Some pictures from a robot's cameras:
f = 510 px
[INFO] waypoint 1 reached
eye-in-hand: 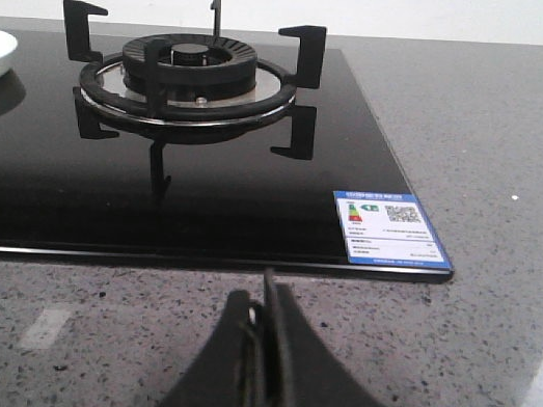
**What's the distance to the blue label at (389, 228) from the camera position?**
10.2 inches

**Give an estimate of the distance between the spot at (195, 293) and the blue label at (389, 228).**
4.1 inches

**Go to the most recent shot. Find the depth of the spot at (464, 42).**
26.8 inches

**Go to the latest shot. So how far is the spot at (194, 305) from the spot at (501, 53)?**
22.5 inches

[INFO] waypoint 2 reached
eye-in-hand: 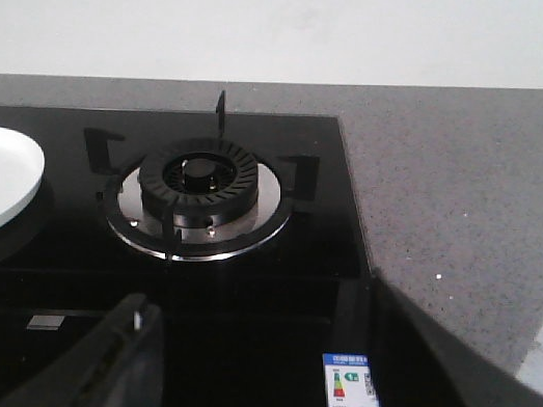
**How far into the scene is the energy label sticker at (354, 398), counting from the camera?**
13.0 inches

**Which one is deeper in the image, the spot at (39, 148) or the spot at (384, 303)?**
the spot at (39, 148)

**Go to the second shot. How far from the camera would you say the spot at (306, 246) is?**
17.2 inches

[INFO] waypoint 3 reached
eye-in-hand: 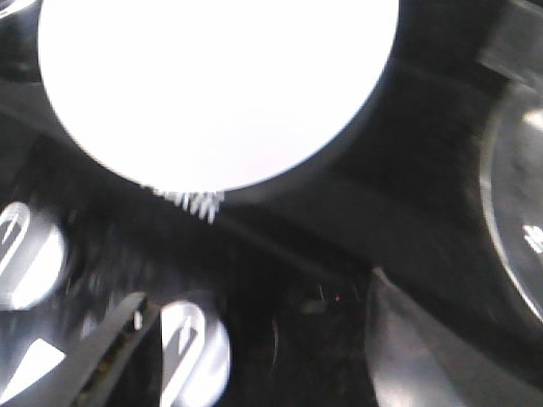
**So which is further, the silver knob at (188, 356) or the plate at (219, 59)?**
the plate

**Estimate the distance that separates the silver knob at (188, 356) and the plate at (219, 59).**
5.8 inches

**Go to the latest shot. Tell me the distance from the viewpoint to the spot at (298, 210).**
9.8 inches

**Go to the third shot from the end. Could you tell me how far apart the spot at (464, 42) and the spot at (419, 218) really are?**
19.7 inches

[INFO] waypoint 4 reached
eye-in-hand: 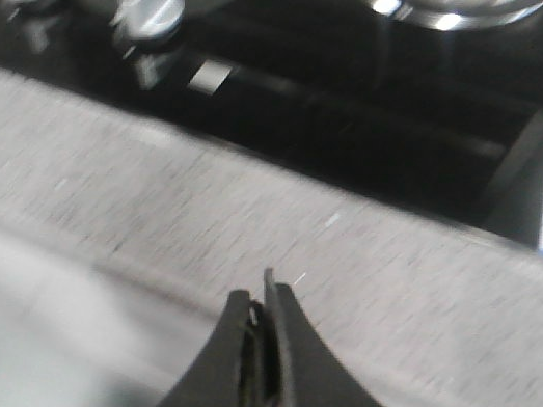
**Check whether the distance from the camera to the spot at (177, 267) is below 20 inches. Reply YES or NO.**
YES

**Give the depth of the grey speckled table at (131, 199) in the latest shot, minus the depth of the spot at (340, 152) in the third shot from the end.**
-10.8 inches

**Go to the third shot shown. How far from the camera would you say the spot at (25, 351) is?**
10.1 inches

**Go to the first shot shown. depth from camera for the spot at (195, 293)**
8.5 inches

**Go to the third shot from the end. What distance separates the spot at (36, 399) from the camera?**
2.9 inches

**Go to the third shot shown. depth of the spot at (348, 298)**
9.4 inches

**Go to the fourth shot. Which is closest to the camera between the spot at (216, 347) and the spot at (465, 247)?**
the spot at (216, 347)

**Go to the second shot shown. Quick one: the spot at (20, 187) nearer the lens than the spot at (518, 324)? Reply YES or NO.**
NO

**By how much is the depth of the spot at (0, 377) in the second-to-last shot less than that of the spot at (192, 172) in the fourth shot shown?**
1.7 inches

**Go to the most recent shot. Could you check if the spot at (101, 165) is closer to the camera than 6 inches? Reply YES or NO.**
NO

